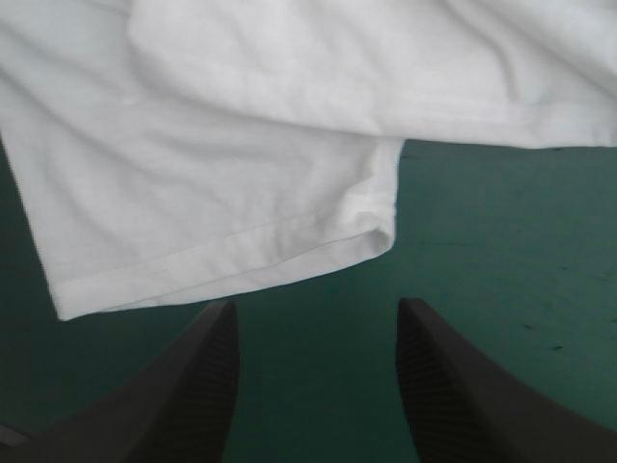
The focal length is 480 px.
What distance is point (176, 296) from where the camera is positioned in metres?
0.24

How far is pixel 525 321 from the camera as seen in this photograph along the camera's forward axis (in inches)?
9.55

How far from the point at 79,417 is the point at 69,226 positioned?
0.18 m

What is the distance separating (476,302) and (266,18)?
0.17 meters

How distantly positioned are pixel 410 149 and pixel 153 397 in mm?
176

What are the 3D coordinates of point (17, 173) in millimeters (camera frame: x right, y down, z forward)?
(-136, -17, 226)

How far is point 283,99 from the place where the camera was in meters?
0.22

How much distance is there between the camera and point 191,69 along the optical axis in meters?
0.21

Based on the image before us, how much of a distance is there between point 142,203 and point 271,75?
0.282 feet

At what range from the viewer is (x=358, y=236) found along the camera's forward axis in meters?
0.23

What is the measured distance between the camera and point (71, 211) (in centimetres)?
22.8

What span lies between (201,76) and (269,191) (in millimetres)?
60

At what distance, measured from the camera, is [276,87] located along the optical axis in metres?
0.22

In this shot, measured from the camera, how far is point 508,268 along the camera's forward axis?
23.7 cm

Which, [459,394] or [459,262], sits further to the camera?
[459,262]

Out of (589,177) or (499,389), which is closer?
(499,389)

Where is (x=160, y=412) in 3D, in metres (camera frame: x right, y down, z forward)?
(-0.022, 0.031, 0.073)

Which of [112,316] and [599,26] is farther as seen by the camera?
[112,316]

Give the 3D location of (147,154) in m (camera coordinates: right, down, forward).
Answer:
(-0.075, -0.025, 0.224)

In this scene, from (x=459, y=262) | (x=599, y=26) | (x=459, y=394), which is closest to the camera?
(x=459, y=394)

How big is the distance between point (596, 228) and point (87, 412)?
0.773ft

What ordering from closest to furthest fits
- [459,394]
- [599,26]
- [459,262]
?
[459,394] → [599,26] → [459,262]

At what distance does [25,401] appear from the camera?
25.5 centimetres
